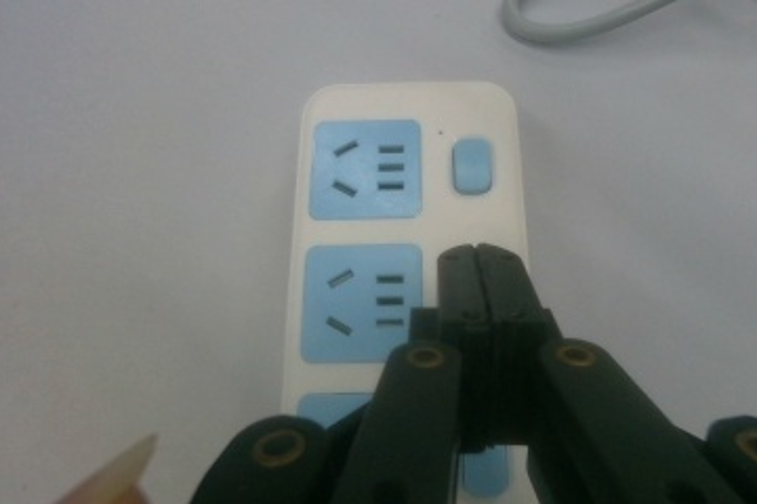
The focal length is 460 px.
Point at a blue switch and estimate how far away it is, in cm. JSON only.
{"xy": [472, 164], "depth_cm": 14.2}
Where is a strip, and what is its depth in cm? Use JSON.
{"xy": [411, 221], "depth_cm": 13.7}
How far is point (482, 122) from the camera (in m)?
0.147
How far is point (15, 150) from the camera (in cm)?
17.3
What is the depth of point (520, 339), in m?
0.077
